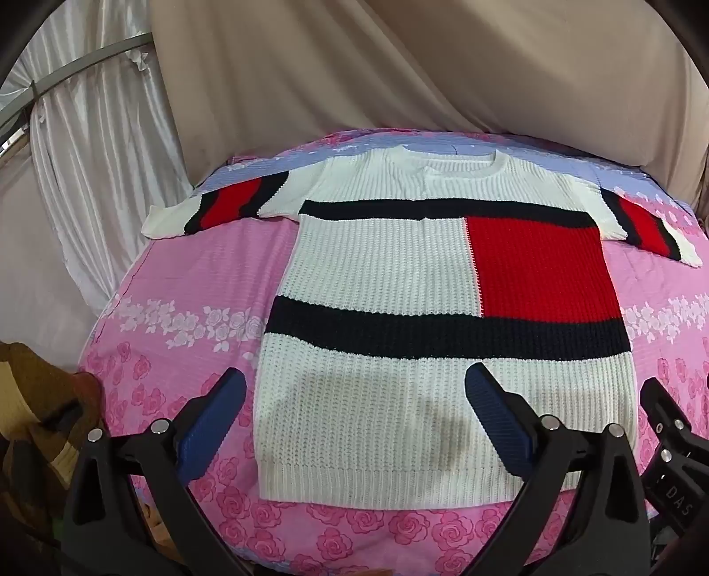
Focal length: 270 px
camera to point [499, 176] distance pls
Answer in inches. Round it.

15 inches.

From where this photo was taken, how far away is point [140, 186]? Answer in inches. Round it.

16 inches.

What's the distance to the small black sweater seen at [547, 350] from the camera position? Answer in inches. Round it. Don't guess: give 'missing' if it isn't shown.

missing

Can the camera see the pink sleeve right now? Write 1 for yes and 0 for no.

0

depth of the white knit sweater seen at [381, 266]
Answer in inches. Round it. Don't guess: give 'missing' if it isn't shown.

12 inches.

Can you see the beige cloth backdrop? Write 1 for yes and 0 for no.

1

